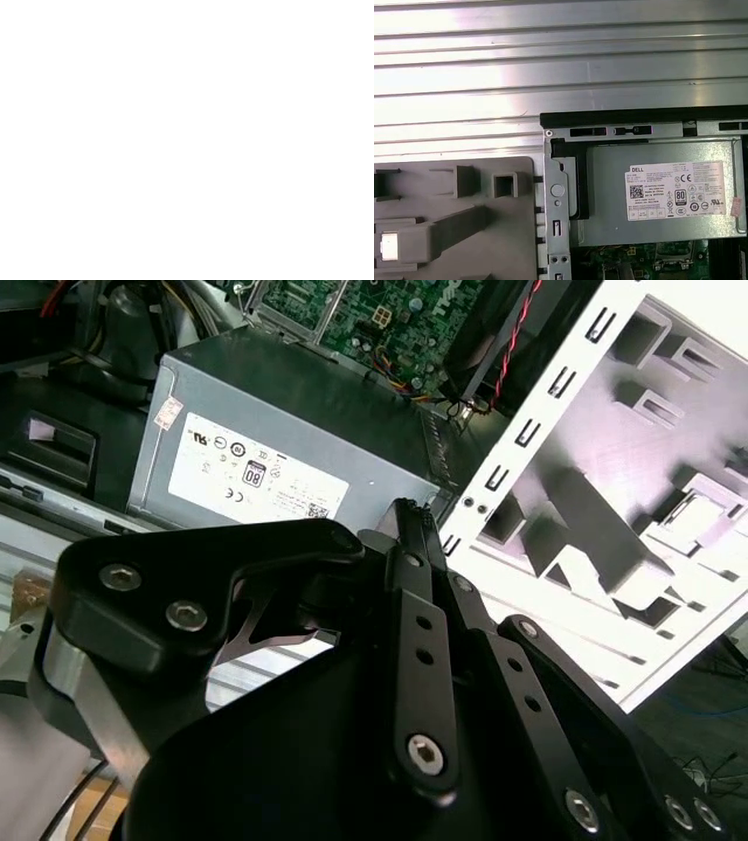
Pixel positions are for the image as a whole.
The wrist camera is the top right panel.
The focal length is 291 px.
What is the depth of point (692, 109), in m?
0.216
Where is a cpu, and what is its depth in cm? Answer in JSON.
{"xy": [391, 246], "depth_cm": 35.4}
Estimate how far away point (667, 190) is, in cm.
22.4
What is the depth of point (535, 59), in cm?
38.7
